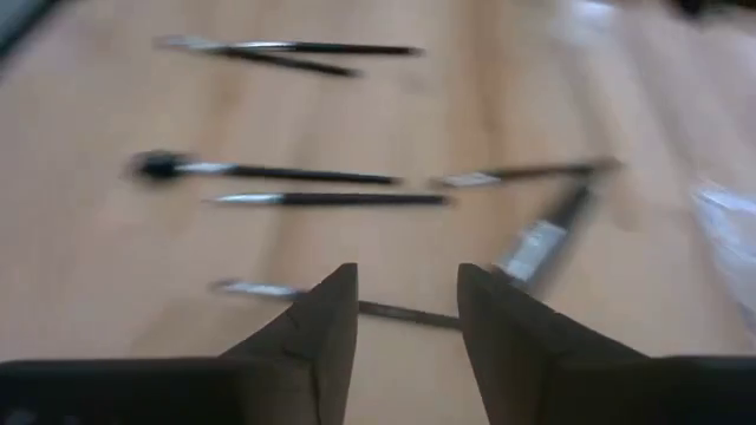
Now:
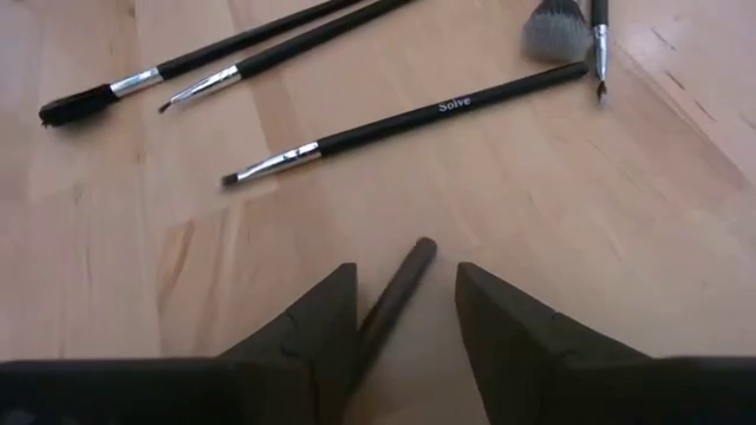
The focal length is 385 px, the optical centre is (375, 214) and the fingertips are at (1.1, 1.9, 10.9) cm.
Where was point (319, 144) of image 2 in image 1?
[293, 293]
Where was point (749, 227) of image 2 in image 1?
out of view
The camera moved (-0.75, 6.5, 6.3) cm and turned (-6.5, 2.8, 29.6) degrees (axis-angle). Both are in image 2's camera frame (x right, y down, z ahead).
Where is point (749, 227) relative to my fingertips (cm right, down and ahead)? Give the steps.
Same point in image 1: out of view, so can't triangulate
Depth by eye ≈ 10.5 cm
Right of the camera = (x - centre x) * depth / focal length = (749 - 375) * 10.5 / 385 = 10.2 cm
Down from the camera = (y - centre y) * depth / focal length = (227 - 214) * 10.5 / 385 = 0.4 cm
Offset = (right, down, depth) - fingertips = (10.2, 0.4, 10.5) - (1.1, 1.9, 10.9) = (9.1, -1.5, -0.4) cm
Would closing now pinch that exact spot? no
